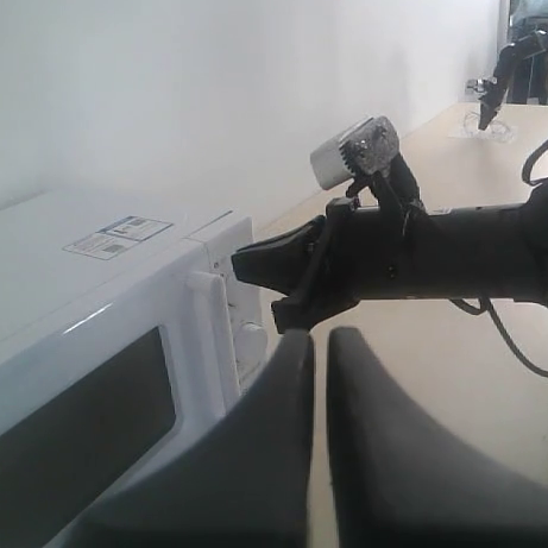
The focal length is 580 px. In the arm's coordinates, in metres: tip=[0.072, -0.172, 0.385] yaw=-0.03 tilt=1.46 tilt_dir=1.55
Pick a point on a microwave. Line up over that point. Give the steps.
Microwave: at (105, 337)
Where the gripper would land: below the image
Error right in the image ≈ -0.186 m
Error up in the image ≈ 0.296 m
Image right, in the arm's axes = (cos(yaw), sin(yaw)) = (cos(-0.03), sin(-0.03)) = (1.000, -0.030)
Image up, in the arm's axes = (-sin(yaw), cos(yaw)) = (0.030, 1.000)
Move = error right × image right + error up × image up = -0.186 × (1.000, -0.030) + 0.296 × (0.030, 1.000) = (-0.177, 0.302) m
New position = tip + move = (0.072, -0.172) + (-0.177, 0.302) = (-0.105, 0.130) m
Distance to move = √((-0.177)² + 0.302²) = 0.350 m
Lined up before moving (within 0.02 m)? 0.350 ≥ 0.02, so no
